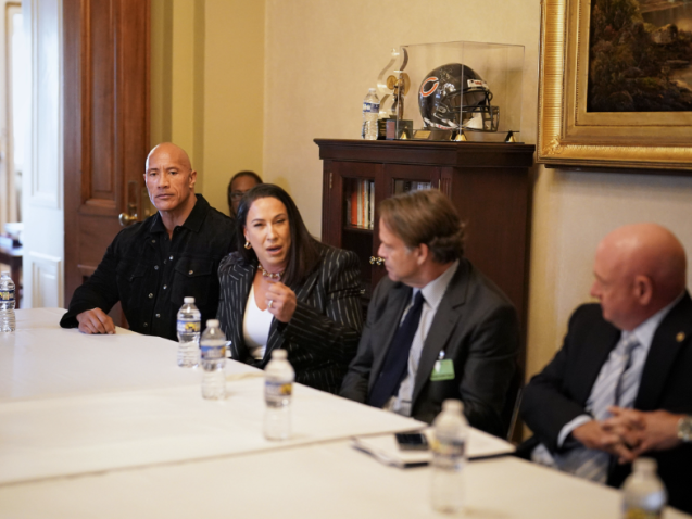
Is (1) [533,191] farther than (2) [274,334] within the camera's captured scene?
Yes

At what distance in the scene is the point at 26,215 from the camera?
6105 millimetres

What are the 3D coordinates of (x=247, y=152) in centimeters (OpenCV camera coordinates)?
(-67, -72, 588)

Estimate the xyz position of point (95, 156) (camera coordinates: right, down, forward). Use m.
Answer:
(-1.55, -0.64, 5.34)

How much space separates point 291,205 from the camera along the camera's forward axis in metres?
3.35

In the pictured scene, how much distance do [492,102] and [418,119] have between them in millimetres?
505

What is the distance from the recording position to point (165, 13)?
5440mm

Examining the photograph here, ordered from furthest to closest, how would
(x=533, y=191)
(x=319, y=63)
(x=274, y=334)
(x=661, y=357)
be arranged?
(x=319, y=63) → (x=533, y=191) → (x=274, y=334) → (x=661, y=357)

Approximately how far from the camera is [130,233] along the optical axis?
4076mm

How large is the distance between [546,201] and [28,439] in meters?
2.65

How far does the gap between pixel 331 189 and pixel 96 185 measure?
1.74m

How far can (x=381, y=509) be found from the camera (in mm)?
1696

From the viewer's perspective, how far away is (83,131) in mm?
5301

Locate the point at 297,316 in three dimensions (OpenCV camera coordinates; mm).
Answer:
(-172, 200, 3056)

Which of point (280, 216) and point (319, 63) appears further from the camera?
point (319, 63)

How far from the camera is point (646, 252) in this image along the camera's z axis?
2.16 m

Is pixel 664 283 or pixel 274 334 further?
pixel 274 334

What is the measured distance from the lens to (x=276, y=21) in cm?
574

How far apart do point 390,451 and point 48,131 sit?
4.46 metres

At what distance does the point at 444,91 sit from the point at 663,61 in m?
0.98

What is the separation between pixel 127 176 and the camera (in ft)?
17.2

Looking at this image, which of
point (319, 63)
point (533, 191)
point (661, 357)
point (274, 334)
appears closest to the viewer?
point (661, 357)

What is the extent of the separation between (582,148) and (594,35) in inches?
18.4
